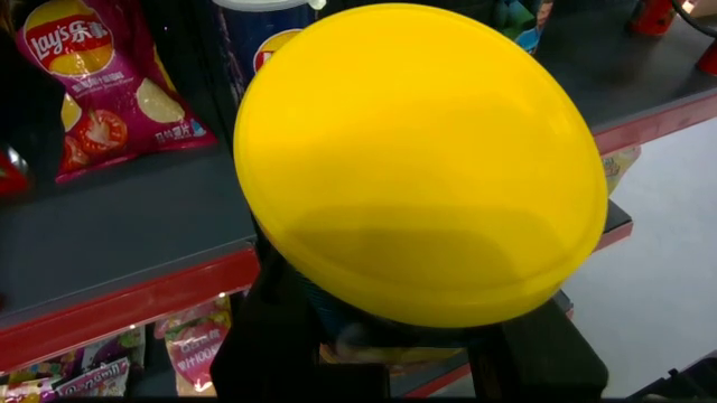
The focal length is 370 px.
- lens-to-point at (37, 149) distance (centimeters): 43.7
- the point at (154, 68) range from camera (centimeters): 42.7
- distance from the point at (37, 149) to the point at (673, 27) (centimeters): 103.7
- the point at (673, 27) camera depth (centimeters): 68.0
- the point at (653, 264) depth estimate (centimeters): 146.9
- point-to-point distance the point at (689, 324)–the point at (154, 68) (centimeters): 180.5
